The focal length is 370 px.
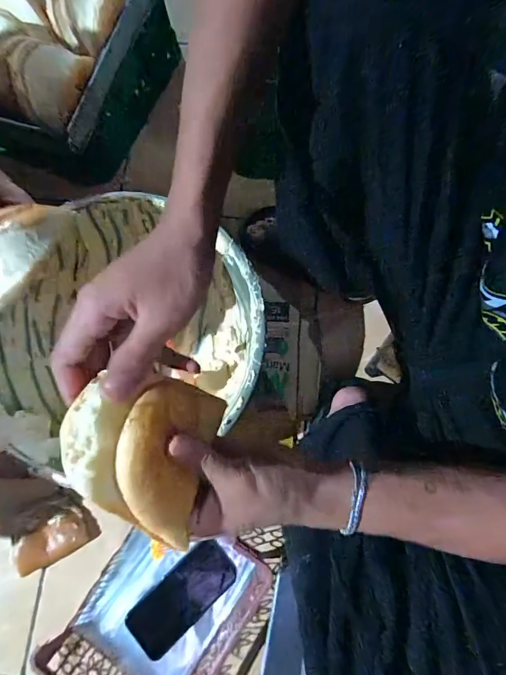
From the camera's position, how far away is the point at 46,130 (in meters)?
0.57

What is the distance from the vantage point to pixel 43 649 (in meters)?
0.52

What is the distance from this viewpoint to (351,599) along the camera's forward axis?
1.044ft

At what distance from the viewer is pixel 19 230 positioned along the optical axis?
381 millimetres

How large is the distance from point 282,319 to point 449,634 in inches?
19.10

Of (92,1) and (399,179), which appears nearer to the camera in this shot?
(399,179)

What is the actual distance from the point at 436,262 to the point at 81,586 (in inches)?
27.24

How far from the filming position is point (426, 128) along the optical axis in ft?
0.89

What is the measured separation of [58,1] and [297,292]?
561 mm

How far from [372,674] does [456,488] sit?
0.492ft

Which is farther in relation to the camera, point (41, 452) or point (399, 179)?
point (41, 452)

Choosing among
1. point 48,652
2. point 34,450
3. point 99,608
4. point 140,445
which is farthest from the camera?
point 99,608

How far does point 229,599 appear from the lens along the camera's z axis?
1.968 ft

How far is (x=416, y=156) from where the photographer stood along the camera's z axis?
0.946ft

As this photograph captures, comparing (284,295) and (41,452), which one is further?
(284,295)

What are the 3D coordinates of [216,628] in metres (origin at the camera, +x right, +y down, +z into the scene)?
(-0.058, 0.455, 0.581)

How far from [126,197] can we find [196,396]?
14.99 inches

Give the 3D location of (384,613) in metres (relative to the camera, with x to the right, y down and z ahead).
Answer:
(0.105, 0.222, 0.298)

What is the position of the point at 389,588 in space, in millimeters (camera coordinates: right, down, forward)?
(116, 212, 313)

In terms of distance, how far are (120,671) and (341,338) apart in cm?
63.7

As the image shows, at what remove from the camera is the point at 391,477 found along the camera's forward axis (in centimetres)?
31.3

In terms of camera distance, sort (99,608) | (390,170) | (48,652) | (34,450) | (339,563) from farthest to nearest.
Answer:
1. (99,608)
2. (48,652)
3. (34,450)
4. (339,563)
5. (390,170)

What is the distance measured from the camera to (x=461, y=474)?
32.5 cm
